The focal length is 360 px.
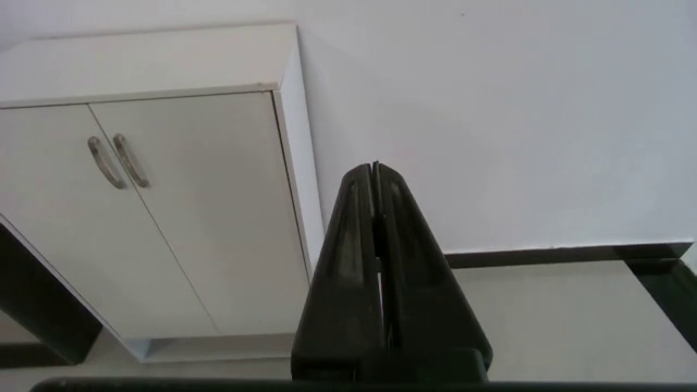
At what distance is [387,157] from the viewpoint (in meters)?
0.887

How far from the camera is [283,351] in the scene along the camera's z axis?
0.935 m

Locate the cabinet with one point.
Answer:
(163, 196)

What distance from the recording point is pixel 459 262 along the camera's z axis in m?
1.134
